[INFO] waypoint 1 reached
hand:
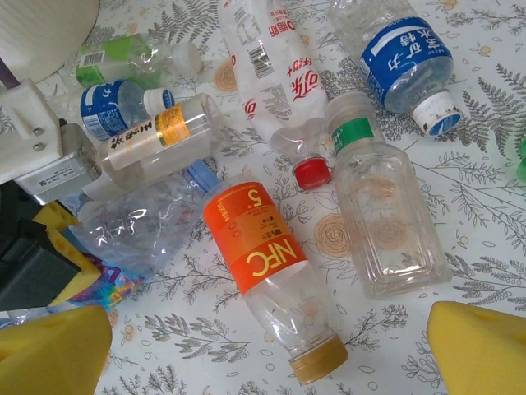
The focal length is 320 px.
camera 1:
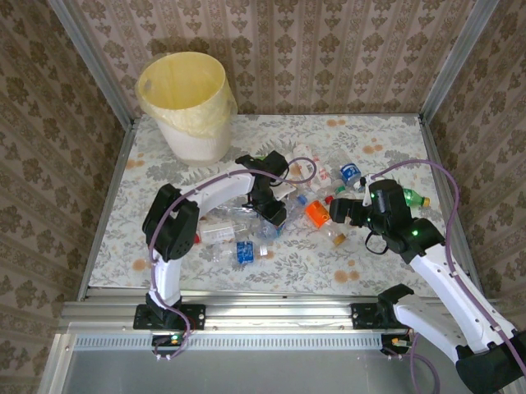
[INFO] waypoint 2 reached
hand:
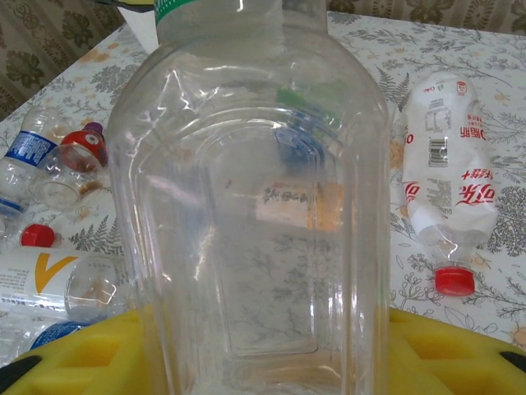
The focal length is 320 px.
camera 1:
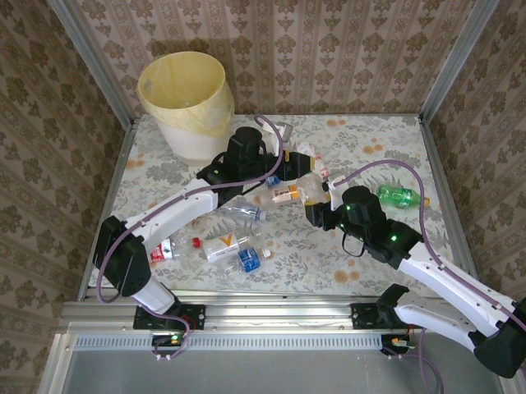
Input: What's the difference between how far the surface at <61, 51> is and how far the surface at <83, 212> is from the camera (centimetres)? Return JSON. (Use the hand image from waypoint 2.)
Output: {"value_cm": 26.0}
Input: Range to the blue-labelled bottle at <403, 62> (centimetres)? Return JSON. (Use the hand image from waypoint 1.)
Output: {"value_cm": 24.4}
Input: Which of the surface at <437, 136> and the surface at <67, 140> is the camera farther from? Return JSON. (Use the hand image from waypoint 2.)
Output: {"value": "surface at <67, 140>"}
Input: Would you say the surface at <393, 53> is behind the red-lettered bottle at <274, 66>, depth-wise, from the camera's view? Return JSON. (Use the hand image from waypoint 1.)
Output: {"value": false}
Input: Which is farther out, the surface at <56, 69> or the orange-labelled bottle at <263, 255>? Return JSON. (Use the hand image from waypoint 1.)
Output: {"value": "surface at <56, 69>"}
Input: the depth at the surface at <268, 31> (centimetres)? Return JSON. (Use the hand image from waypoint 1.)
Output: {"value_cm": 32.1}
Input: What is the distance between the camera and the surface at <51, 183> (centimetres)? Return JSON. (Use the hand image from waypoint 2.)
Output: {"value_cm": 40.8}
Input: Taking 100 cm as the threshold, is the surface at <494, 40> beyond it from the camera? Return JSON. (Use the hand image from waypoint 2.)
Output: {"value": false}
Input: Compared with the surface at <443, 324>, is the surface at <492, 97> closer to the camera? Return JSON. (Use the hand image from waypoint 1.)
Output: {"value": false}
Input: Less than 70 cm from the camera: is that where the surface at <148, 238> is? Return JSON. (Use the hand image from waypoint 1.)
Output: {"value": true}
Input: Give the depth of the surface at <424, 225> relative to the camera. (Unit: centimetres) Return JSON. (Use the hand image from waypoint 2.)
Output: {"value_cm": 28.9}
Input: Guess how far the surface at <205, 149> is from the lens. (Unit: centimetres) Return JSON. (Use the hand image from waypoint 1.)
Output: {"value_cm": 31.1}
